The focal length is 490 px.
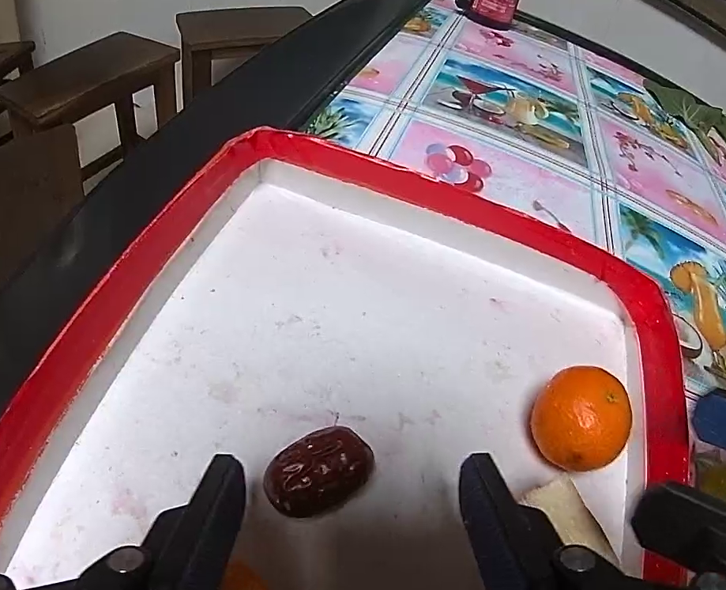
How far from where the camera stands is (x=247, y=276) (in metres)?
0.189

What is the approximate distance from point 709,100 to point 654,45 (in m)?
0.235

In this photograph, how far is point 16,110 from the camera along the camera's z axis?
0.759 m

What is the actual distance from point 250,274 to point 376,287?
5.1cm

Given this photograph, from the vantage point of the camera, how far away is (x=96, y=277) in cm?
17.8

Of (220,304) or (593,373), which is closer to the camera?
(593,373)

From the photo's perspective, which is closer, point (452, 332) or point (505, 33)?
point (452, 332)

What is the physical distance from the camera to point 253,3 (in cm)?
124.3

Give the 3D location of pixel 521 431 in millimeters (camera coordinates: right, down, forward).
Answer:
(58, 49, 165)

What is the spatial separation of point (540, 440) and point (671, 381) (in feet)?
0.228

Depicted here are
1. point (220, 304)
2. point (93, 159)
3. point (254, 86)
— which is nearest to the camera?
point (220, 304)

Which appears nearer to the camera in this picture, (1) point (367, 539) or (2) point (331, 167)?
(1) point (367, 539)

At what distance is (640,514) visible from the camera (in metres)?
0.091

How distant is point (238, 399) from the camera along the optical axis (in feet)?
0.507

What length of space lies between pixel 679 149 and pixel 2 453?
0.547 meters

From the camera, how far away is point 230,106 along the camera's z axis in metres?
0.274

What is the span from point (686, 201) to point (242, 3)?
1.369m

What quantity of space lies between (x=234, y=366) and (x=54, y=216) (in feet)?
1.869

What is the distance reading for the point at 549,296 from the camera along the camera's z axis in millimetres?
214

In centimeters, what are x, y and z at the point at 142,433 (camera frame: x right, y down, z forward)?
(-7.1, 4.3, 14.0)

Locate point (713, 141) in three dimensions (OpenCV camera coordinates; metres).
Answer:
(0.421, -0.195, 0.455)

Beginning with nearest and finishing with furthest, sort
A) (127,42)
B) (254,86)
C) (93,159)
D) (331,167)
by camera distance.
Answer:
(331,167)
(254,86)
(127,42)
(93,159)

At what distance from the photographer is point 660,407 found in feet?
0.546
